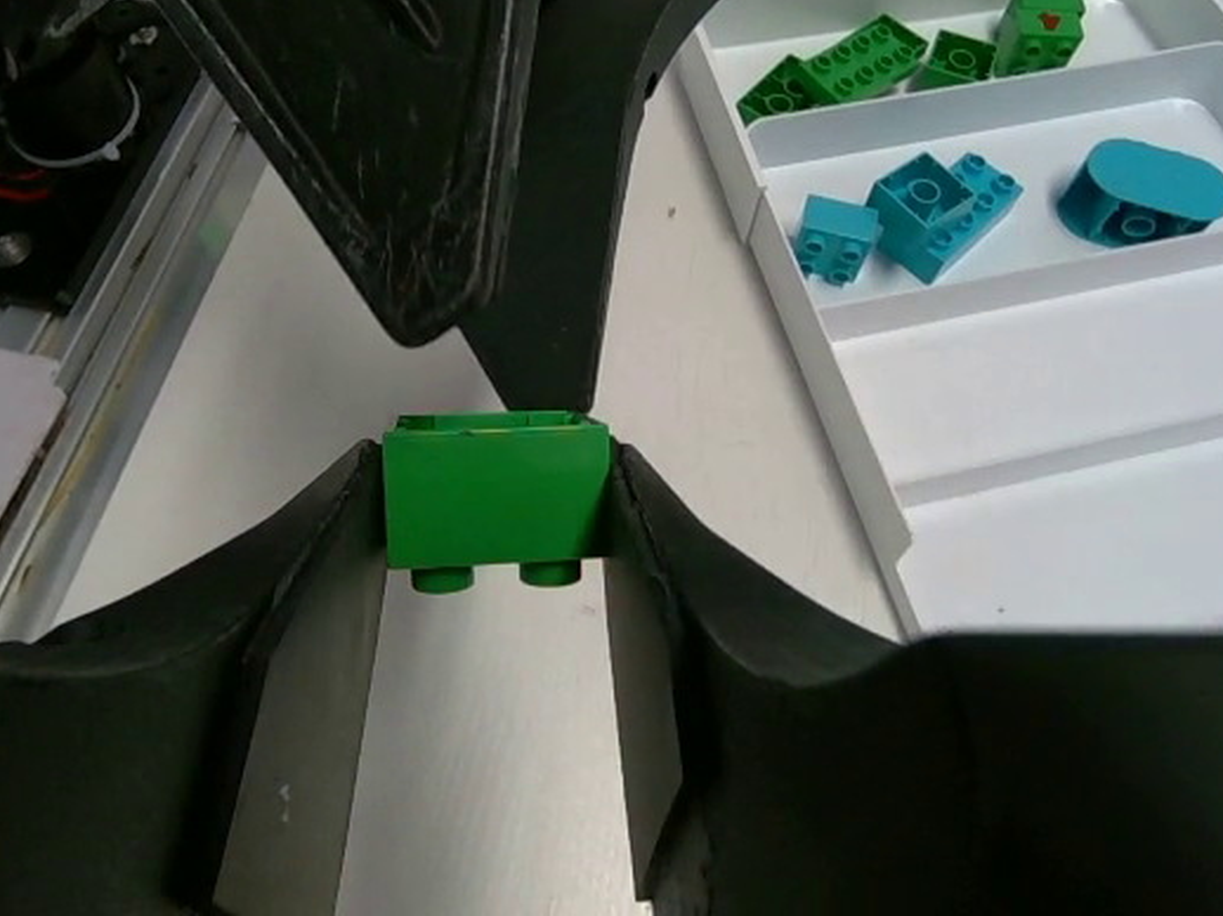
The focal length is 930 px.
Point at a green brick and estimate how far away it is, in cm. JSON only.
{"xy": [487, 489], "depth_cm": 12.7}
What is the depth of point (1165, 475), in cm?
37.8
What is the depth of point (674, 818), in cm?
7.9
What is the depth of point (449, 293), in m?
0.105
